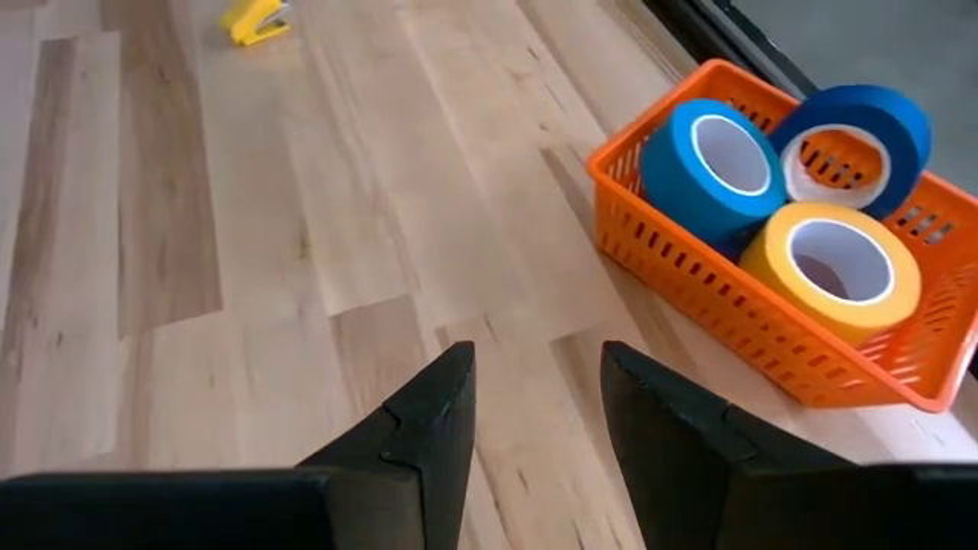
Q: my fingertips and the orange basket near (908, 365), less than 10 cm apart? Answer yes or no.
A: no
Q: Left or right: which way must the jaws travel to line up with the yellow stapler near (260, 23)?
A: left
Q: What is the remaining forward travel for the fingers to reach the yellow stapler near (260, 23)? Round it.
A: Around 0.26 m forward.
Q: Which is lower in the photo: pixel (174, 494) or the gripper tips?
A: Pixel (174, 494) is lower in the photo.
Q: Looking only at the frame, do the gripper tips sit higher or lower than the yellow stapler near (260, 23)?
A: The gripper tips are lower in the frame.
